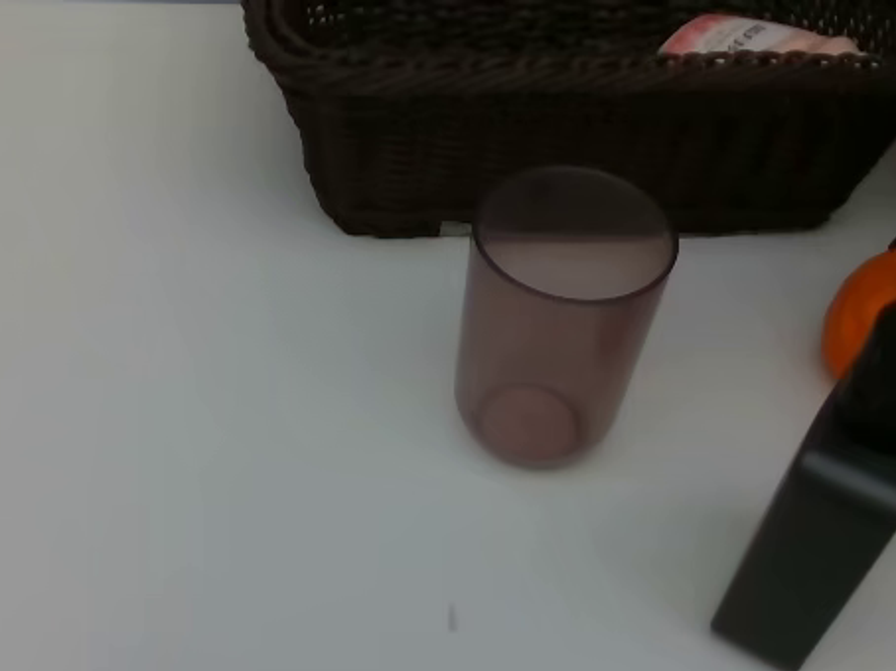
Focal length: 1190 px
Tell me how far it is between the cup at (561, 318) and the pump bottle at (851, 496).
~10.5cm
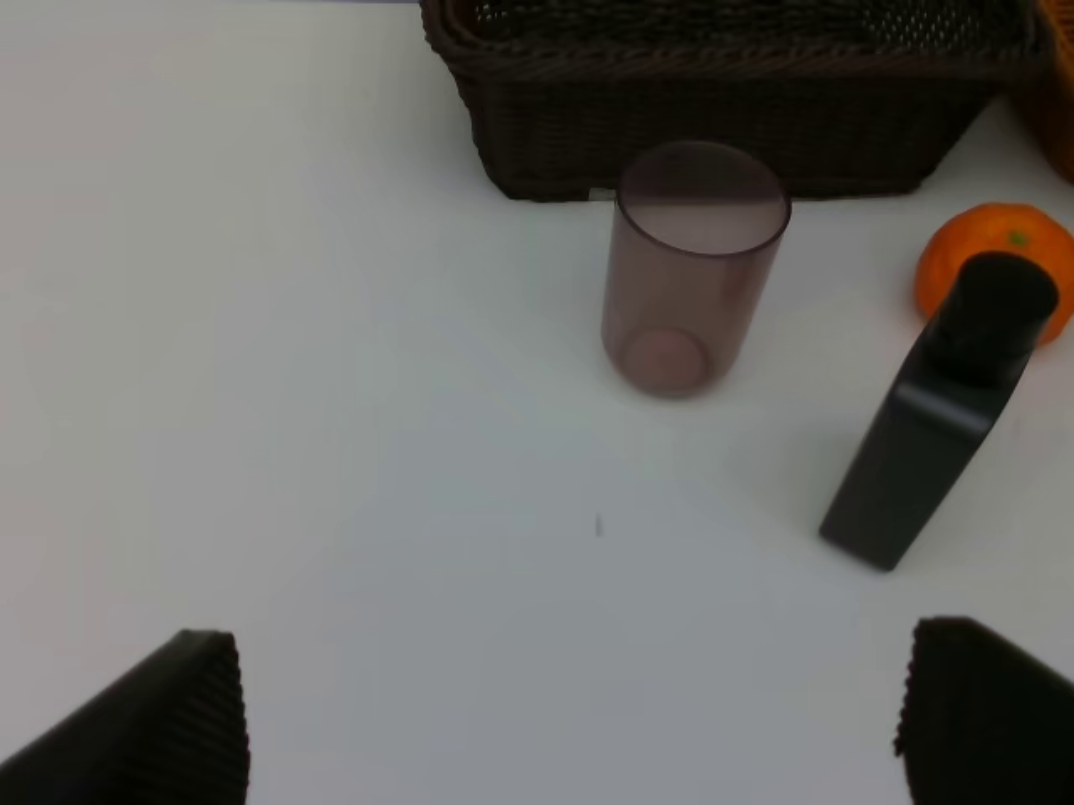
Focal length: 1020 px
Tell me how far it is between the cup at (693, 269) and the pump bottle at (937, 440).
~10.7cm
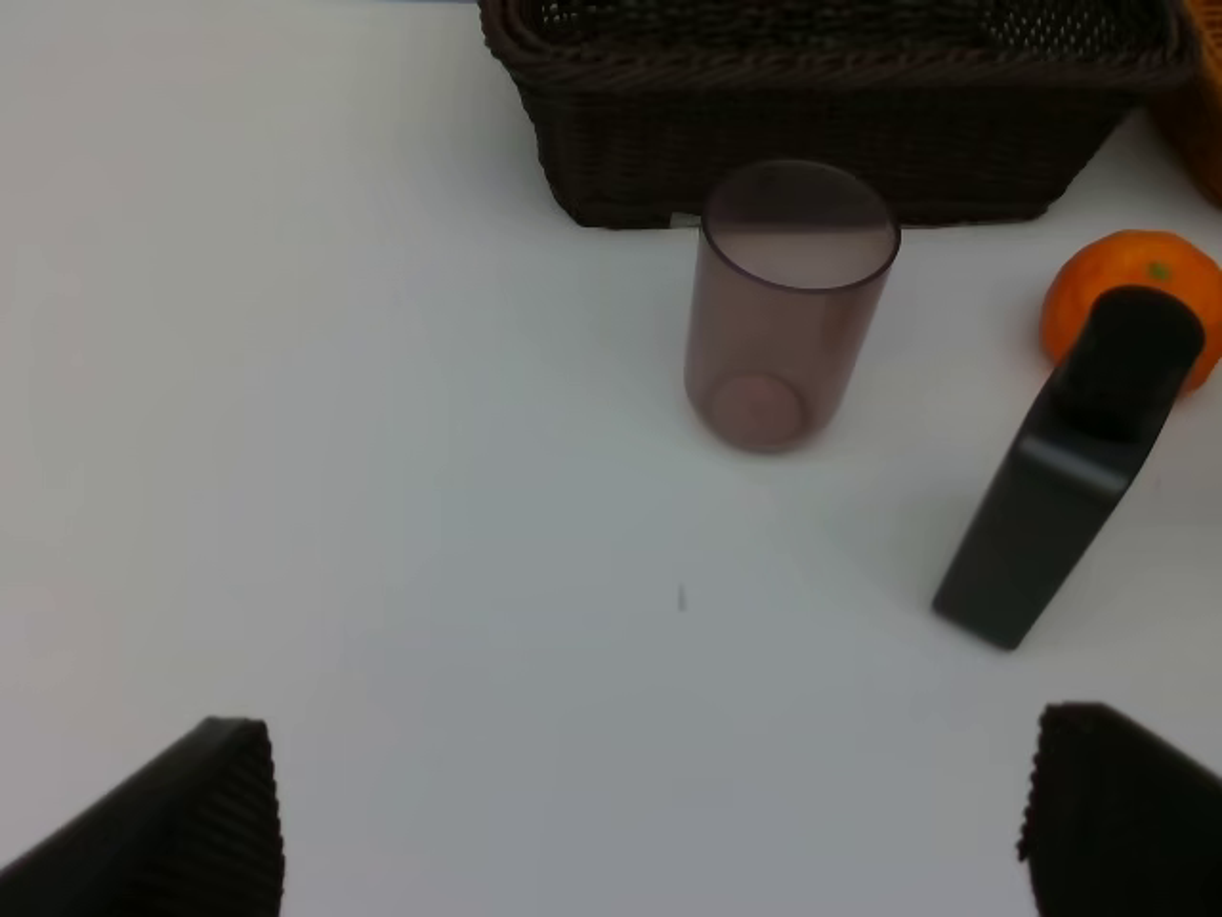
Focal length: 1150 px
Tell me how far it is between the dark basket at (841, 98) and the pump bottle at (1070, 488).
~19.4cm
